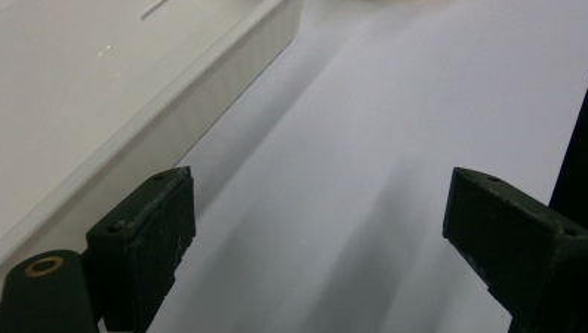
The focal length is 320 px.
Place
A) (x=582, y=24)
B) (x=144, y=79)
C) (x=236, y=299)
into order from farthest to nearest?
(x=582, y=24) → (x=144, y=79) → (x=236, y=299)

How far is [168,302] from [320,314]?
5.3 cm

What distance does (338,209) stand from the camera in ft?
0.42

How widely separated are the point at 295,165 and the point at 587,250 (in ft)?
0.31

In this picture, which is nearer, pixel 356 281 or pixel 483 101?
pixel 356 281

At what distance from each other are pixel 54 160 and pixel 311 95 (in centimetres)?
11.2

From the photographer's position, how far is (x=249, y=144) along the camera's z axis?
0.452ft

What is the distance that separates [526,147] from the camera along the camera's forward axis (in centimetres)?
14.4

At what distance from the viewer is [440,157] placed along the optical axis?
14.0 centimetres

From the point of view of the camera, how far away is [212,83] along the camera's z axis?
11.6cm

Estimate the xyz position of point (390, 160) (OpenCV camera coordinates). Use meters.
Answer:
(0.041, -0.003, 0.138)

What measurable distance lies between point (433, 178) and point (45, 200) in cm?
13.4

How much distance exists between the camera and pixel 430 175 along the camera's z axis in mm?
136

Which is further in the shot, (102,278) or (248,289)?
(248,289)

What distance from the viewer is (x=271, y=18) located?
0.410 feet

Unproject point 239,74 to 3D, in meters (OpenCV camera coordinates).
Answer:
(-0.022, -0.038, 0.131)

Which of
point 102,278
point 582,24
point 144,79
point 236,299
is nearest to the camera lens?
point 102,278

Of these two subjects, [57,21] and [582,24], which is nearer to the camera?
[57,21]

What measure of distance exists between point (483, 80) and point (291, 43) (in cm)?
9.8

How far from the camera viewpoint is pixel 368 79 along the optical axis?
155 mm

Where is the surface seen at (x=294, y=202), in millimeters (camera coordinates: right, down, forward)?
(0, 14, 129)

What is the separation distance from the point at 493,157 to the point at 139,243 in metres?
0.14

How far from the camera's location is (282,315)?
11.2cm
